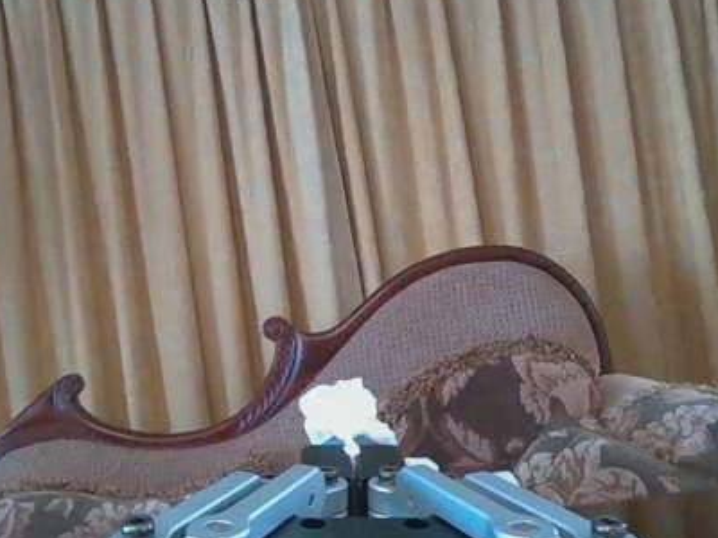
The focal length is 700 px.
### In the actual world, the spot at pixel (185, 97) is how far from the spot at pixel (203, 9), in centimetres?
Just about 29.9 cm.

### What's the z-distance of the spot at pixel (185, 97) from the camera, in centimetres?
Estimated at 232.2 cm.

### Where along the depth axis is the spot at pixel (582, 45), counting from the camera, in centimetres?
237.9 cm, roughly.

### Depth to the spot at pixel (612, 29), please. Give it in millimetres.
It's roughly 2374 mm from the lens.

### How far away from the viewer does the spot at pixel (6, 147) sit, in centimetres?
230.6 cm.

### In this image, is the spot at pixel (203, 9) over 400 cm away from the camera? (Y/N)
N.

